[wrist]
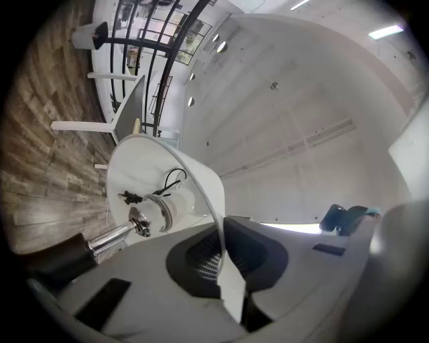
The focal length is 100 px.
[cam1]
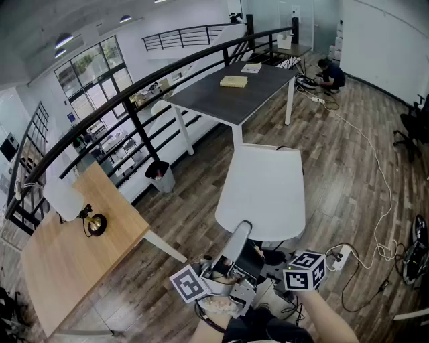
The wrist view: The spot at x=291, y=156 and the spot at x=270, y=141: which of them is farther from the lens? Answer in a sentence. Between the spot at x=291, y=156 and the spot at x=270, y=141, the greater distance from the camera belongs to the spot at x=270, y=141.
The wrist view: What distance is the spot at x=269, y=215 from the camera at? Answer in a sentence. The spot at x=269, y=215 sits 2.29 m from the camera.
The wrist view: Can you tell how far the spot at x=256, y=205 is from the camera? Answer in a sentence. The camera is separated from the spot at x=256, y=205 by 2.63 m.
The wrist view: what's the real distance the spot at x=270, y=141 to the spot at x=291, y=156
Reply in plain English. Straight-line distance, the spot at x=270, y=141 to the spot at x=291, y=156: 0.64 m.
